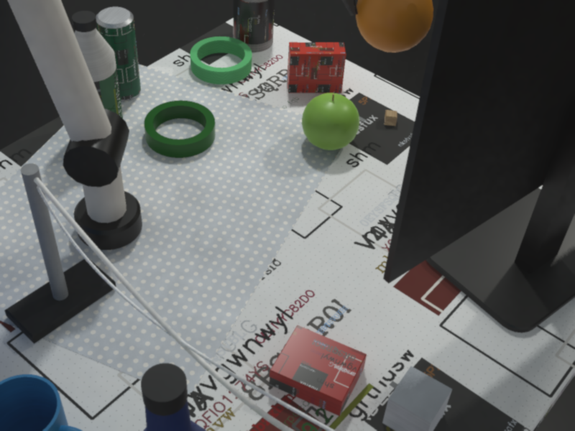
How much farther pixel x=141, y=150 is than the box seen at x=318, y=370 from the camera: 27.9cm.
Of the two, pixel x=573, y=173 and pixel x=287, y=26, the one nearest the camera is pixel x=573, y=173.
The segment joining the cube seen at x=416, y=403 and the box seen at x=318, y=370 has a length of 11.1cm.
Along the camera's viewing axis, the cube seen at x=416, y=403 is 81.9cm out.
